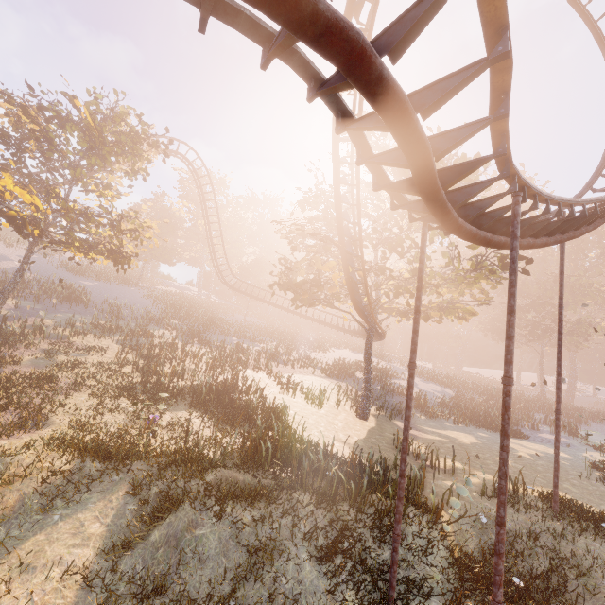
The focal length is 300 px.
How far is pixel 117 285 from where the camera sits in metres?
44.1

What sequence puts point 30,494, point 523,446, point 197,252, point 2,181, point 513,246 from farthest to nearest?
point 197,252
point 523,446
point 2,181
point 30,494
point 513,246

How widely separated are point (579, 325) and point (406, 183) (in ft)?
177

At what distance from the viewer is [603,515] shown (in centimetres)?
1110

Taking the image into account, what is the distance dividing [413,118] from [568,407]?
56715 millimetres

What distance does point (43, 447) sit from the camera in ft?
29.9

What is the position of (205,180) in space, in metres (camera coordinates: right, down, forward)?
(-19.54, -24.69, 61.00)

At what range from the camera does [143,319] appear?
101 feet

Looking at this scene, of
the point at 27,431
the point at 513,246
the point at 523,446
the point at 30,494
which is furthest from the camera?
the point at 523,446

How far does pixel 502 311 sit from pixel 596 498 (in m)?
45.1

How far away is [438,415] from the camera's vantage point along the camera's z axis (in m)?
26.6

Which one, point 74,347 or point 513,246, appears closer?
point 513,246

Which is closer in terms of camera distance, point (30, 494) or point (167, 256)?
point (30, 494)

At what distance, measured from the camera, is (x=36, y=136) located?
16.9 meters

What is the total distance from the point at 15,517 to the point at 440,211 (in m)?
12.0

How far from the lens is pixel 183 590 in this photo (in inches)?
263

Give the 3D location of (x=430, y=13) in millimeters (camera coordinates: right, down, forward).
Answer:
(1249, -2816, 2949)

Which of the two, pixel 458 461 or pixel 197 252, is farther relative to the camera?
pixel 197 252

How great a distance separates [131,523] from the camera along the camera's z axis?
8.20m

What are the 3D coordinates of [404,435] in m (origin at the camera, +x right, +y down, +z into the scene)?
(2.49, 3.26, 7.41)

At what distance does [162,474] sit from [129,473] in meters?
1.23

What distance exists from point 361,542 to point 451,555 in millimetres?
2490

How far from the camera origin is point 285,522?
825 cm
